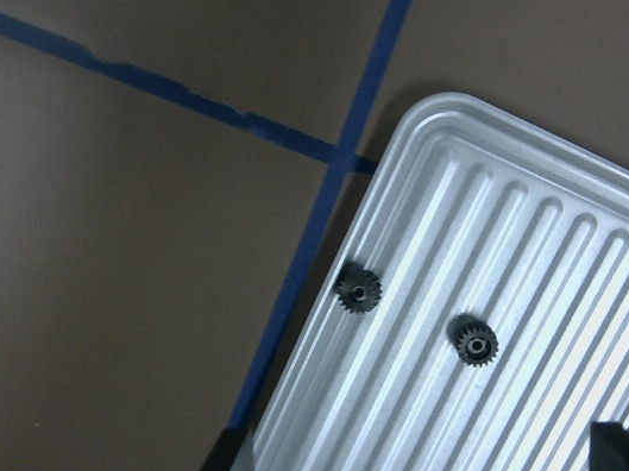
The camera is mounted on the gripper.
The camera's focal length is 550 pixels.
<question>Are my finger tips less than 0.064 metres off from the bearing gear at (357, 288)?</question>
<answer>no</answer>
